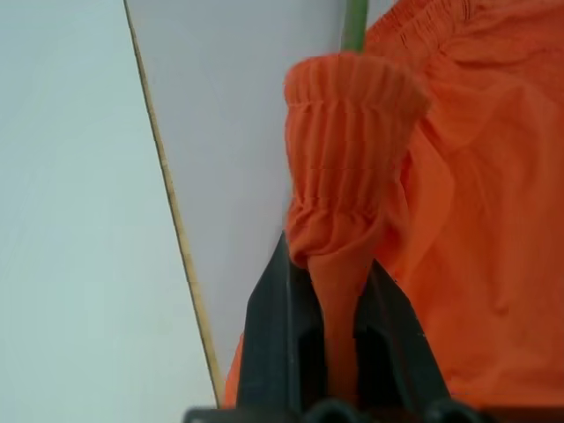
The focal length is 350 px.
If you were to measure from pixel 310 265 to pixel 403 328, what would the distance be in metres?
0.02

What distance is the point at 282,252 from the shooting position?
71mm

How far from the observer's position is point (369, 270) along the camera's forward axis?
67 mm

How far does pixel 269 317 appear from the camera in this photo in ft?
0.20

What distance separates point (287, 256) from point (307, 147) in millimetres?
21

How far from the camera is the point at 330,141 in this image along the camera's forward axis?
6.1 centimetres

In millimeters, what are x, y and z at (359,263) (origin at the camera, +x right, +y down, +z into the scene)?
(14, 10, 63)

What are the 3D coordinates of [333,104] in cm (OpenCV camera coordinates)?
(0.9, -1.8, 6.1)

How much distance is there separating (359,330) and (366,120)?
0.04 metres

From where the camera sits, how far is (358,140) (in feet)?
0.20

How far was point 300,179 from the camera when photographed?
67 millimetres

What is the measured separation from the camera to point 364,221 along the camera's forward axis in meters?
0.06

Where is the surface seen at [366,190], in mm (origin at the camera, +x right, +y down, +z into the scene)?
(15, -3, 62)

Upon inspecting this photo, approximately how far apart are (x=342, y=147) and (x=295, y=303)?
0.093ft

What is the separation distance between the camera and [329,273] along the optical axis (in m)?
0.06

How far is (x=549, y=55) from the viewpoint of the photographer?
0.527ft
